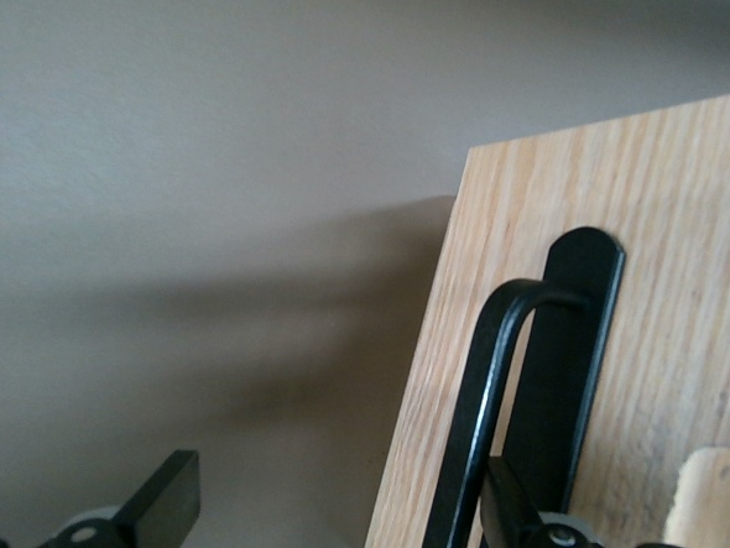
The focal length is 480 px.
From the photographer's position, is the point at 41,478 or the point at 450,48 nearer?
the point at 41,478

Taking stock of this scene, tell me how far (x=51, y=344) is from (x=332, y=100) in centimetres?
26.6

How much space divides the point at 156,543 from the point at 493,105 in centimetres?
43.5

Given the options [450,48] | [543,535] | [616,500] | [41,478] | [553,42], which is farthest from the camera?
[553,42]

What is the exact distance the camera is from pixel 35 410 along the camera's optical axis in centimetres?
31.3

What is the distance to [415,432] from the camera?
25.5cm

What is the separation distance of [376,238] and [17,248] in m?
0.253

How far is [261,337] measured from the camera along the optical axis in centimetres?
37.6

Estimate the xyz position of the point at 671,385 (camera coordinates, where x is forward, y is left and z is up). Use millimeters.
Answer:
(154, -100, -36)

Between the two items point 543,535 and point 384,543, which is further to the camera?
point 384,543

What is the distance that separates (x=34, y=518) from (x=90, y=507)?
0.032 metres

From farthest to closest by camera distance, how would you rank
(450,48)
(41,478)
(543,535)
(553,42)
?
(553,42) → (450,48) → (41,478) → (543,535)

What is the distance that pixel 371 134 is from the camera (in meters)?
0.400

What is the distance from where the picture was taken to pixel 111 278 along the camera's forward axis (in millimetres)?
327

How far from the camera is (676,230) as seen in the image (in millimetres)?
167

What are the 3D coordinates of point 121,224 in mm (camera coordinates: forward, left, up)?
(327, 165, 34)

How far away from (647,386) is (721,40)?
58.9 cm

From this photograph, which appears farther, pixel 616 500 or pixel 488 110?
pixel 488 110

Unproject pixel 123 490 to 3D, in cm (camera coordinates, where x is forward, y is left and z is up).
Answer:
(34.1, 17.3, -15.5)

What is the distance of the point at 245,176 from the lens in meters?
0.360

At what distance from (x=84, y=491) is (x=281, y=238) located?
8.85 inches

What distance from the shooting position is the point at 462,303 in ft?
0.826

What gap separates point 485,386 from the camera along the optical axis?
0.457 ft
